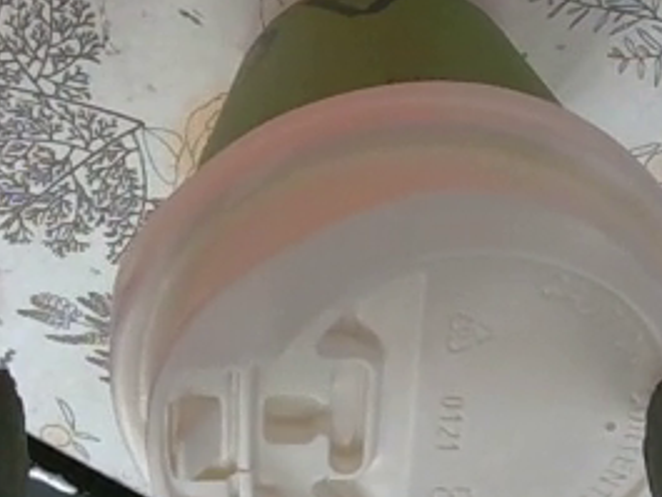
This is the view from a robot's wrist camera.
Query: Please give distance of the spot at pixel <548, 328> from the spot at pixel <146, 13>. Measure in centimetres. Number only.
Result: 13.8
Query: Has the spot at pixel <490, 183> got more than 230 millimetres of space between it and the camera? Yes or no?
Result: No
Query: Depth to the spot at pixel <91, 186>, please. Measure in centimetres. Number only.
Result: 26.4
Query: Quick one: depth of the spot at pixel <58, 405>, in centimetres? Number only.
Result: 29.9
